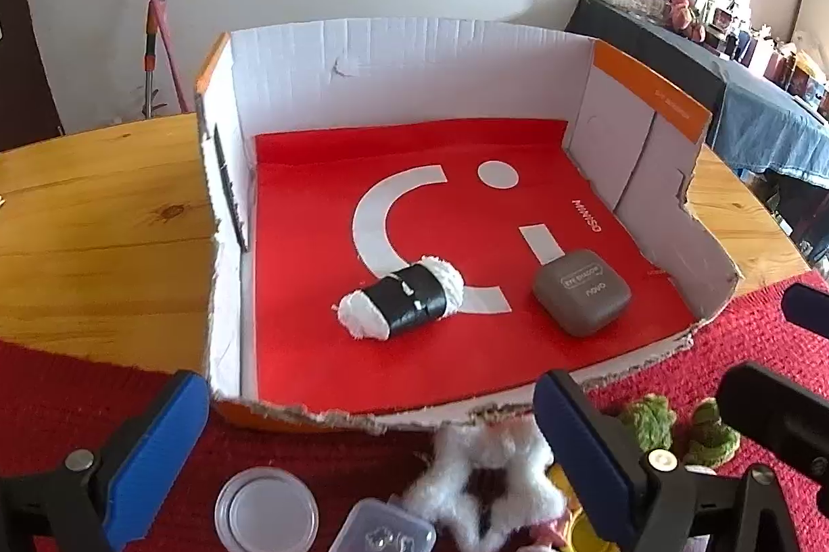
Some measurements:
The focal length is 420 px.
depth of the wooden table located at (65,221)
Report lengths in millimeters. 270 millimeters
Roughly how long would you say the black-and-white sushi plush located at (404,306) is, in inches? 2.5 inches
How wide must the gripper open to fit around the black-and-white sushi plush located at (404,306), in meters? 0.029 meters
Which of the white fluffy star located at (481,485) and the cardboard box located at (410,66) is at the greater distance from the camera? The cardboard box
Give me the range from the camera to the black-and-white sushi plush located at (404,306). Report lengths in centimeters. 19.0 centimeters
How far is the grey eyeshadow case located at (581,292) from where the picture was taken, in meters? 0.198 meters
